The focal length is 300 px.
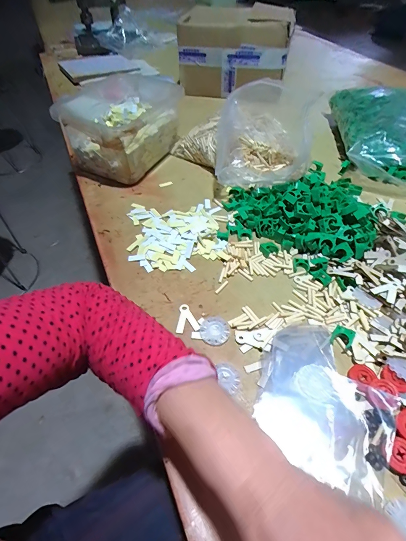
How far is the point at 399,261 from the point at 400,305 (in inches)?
2.90

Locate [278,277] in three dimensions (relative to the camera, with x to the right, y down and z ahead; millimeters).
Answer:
(116, 11, 460)

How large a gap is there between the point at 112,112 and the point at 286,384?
0.62m

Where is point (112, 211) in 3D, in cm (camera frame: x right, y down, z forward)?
(-16.7, -10.8, 54.9)

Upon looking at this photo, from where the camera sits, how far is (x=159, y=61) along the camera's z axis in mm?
1183

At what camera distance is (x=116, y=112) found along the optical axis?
626 mm

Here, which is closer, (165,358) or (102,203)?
(165,358)

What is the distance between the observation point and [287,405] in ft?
1.12

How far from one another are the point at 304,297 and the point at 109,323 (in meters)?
0.28

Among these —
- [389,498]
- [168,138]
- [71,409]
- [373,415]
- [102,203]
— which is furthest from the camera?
[71,409]

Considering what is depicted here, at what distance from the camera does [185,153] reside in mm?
659

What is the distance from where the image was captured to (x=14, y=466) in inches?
34.18

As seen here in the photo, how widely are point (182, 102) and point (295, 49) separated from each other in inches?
32.01

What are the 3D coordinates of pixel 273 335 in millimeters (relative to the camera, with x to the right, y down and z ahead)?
(92, 85, 389)

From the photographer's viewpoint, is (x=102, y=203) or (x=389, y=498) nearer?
(x=389, y=498)

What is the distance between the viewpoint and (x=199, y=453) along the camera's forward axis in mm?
202

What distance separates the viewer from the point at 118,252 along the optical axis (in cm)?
48.6

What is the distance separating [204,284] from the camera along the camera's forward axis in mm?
452

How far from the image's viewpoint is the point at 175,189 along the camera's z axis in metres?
0.60

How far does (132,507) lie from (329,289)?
38.0 centimetres

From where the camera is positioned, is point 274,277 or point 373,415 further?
point 274,277

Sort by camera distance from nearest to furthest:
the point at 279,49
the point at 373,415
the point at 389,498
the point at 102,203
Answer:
the point at 389,498 < the point at 373,415 < the point at 102,203 < the point at 279,49
